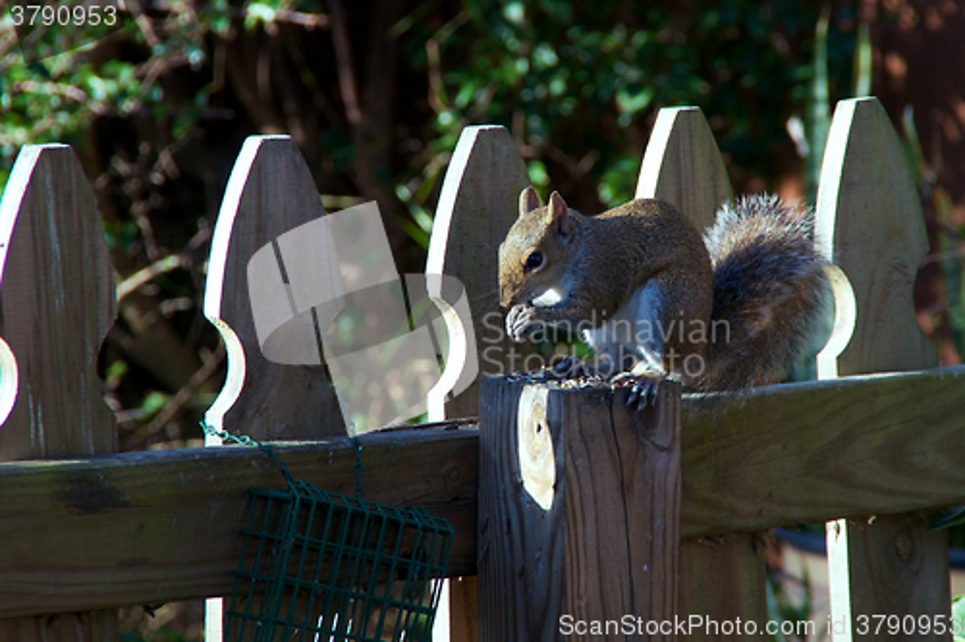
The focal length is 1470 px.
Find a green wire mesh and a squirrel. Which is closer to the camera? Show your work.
Green wire mesh: at (336, 569), depth ≈ 90.9 cm
Squirrel: at (666, 288), depth ≈ 111.0 cm
Depths: 90.9 < 111.0
Closer: green wire mesh
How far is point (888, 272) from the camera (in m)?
1.095
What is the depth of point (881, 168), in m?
1.086
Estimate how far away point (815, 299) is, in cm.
110.5
